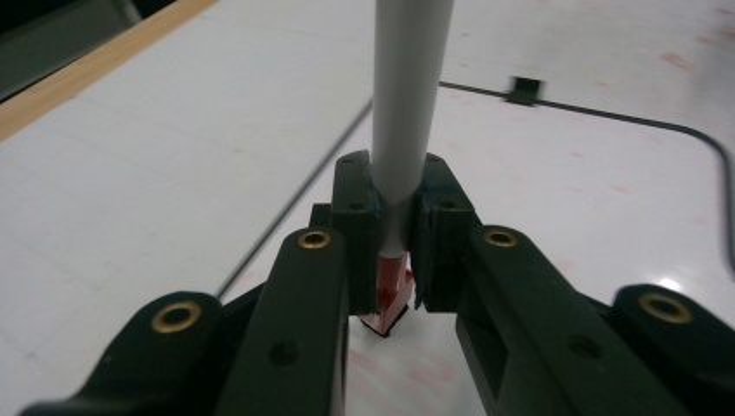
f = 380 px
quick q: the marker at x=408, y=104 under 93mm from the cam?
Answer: yes
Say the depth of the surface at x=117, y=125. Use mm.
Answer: about 229mm
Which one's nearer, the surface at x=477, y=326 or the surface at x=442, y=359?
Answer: the surface at x=477, y=326
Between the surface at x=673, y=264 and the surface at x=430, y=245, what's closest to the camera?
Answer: the surface at x=430, y=245
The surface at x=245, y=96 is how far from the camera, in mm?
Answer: about 233mm
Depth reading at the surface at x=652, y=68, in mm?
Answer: about 204mm
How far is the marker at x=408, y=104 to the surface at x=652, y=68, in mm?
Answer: about 205mm
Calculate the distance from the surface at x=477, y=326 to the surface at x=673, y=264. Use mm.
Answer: about 96mm
